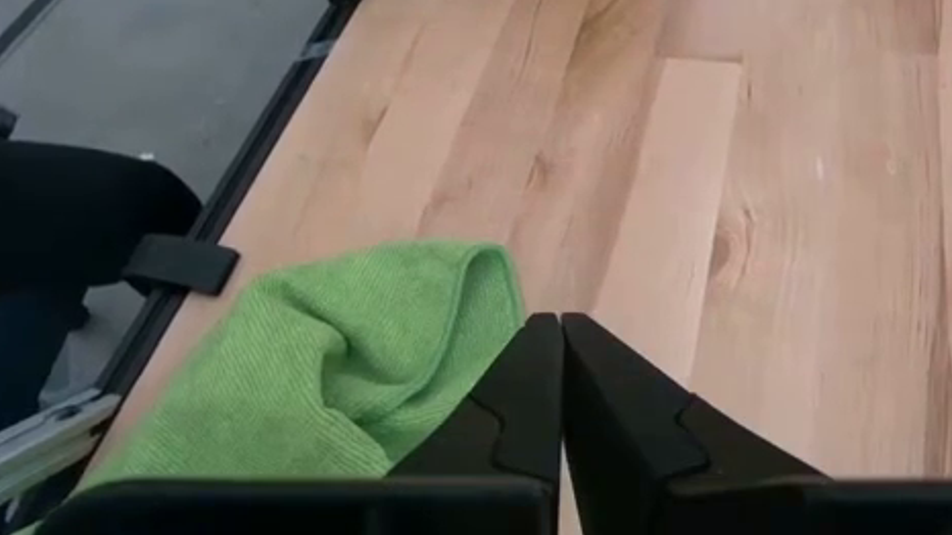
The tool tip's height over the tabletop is 16.4 cm.
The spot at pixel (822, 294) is 0.0 cm above the tabletop.
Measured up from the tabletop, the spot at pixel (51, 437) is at 2.1 cm.
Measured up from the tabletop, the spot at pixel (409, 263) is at 1.9 cm.
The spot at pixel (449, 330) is 1.9 cm above the tabletop.
